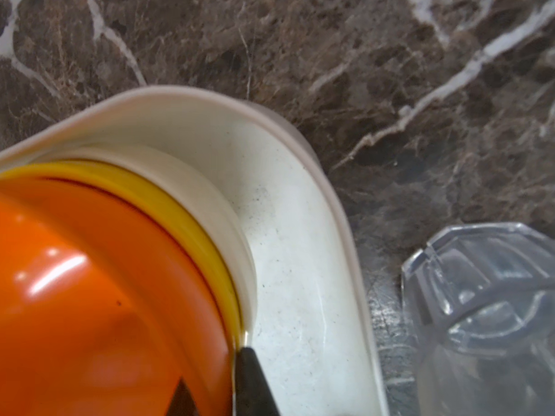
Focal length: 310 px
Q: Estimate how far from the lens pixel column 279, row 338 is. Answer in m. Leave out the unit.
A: 0.184
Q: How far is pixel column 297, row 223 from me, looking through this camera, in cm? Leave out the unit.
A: 15.9
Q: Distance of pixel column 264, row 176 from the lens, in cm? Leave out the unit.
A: 15.3
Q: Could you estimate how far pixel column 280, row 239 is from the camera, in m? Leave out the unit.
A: 0.163
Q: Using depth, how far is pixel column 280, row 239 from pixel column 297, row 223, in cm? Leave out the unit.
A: 1.3
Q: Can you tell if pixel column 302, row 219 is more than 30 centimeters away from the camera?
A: nope
